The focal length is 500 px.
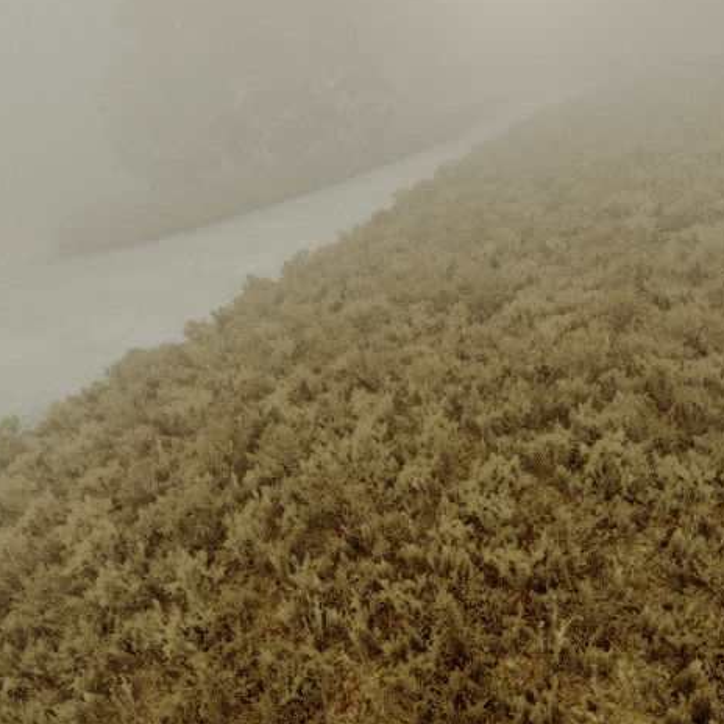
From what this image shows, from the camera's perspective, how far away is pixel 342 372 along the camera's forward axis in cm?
816

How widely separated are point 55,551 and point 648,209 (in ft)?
39.2

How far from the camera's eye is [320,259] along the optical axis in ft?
46.1

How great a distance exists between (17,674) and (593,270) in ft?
31.7

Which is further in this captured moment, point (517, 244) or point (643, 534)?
point (517, 244)

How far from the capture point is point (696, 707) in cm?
309

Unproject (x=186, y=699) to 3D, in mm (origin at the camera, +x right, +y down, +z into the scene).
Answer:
(-1327, 2566, 3917)

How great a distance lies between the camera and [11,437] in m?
8.56

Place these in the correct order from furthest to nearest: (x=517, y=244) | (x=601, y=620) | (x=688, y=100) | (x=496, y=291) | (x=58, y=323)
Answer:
(x=688, y=100), (x=58, y=323), (x=517, y=244), (x=496, y=291), (x=601, y=620)

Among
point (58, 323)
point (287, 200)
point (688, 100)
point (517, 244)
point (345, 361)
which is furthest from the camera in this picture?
point (287, 200)

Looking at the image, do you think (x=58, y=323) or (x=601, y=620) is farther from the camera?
(x=58, y=323)

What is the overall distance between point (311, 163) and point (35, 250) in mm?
21191

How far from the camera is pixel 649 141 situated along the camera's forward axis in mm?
15941

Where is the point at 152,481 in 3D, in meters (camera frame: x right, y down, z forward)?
(-2.79, 1.58, 6.83)

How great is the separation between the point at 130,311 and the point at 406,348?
40.2ft

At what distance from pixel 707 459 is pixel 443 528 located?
2.54m

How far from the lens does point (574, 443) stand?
522cm

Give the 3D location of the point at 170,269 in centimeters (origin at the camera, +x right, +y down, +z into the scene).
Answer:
(-774, -381, 2065)

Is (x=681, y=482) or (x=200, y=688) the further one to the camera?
(x=681, y=482)

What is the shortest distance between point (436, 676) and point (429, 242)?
10523mm

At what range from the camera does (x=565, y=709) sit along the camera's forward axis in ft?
11.3
